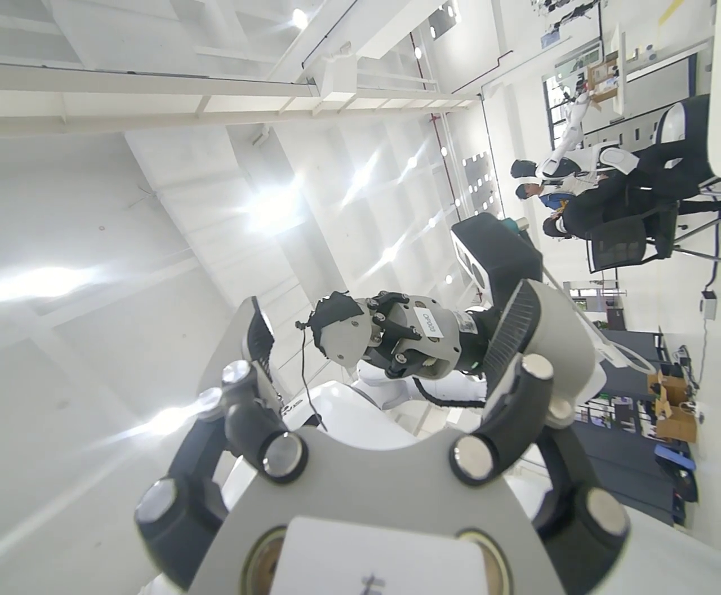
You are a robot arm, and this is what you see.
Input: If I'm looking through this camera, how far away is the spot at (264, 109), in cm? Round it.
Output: 441 centimetres
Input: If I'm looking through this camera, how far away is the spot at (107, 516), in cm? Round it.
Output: 335 centimetres
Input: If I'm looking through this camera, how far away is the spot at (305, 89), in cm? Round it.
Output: 442 centimetres
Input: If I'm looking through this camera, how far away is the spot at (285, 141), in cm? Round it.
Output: 494 centimetres
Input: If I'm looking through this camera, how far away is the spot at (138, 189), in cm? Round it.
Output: 396 centimetres
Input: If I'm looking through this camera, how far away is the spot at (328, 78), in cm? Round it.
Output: 444 centimetres
